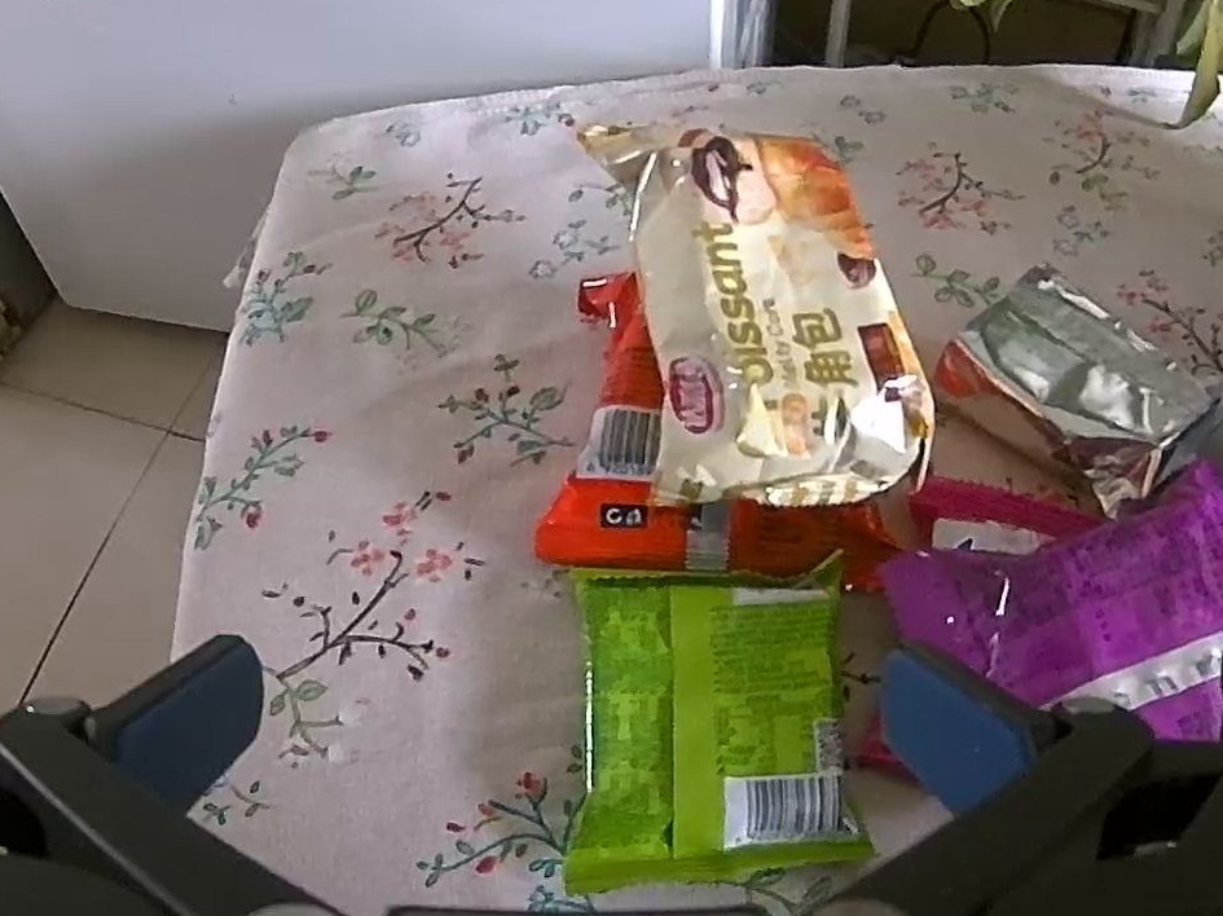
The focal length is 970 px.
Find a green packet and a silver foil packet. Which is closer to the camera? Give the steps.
Green packet: at (712, 683), depth ≈ 22.0 cm
Silver foil packet: at (1050, 369), depth ≈ 25.5 cm
Depths: 22.0 < 25.5
Closer to the camera: green packet
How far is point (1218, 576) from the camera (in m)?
0.189
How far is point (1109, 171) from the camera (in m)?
0.357
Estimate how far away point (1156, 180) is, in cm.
35.4
